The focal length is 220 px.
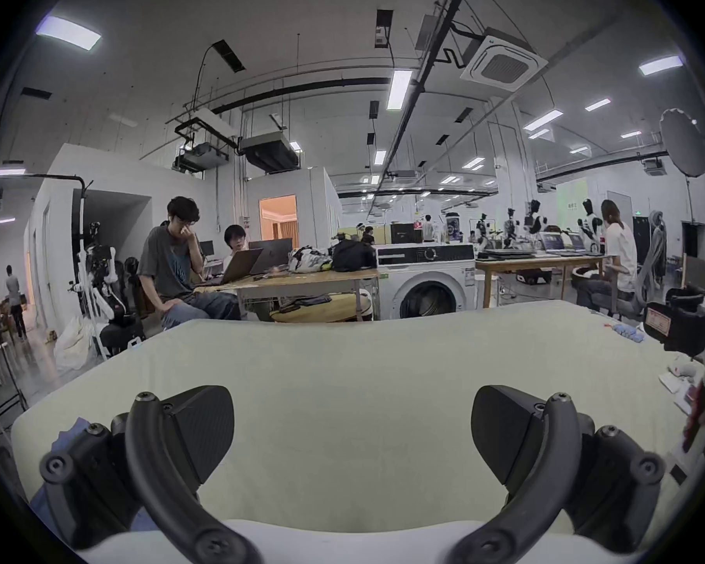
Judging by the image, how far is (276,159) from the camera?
474.0 centimetres

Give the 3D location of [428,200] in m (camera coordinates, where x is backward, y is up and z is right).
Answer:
(-7.707, 3.067, 2.855)

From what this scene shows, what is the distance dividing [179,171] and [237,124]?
1.926 m

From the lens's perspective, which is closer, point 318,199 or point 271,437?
point 271,437

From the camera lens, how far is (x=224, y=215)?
5.097m

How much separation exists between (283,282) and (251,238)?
5.612m

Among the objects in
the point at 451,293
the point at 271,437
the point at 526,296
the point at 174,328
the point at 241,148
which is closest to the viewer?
the point at 271,437

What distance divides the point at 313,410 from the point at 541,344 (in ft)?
2.186

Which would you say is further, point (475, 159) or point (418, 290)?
point (475, 159)

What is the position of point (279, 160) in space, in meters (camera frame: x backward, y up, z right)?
(-4.851, 3.059, -1.826)

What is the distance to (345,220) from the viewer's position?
8.113 m

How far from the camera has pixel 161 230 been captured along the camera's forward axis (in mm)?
1108

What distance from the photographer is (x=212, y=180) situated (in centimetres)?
486.1

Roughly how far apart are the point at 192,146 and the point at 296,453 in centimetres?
594.2

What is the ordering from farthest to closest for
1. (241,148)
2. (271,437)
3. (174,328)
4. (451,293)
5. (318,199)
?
(318,199) > (241,148) > (451,293) > (174,328) > (271,437)

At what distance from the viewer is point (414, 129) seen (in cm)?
686.7

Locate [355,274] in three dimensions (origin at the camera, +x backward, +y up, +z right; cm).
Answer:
(-109.4, 3.7, 1.5)

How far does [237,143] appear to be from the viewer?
4.443 metres

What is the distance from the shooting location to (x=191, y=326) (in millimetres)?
898

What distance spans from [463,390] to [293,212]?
21.703 feet

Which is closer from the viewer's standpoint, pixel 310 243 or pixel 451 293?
pixel 451 293

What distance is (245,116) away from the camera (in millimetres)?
4652

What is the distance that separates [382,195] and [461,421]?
835.3cm
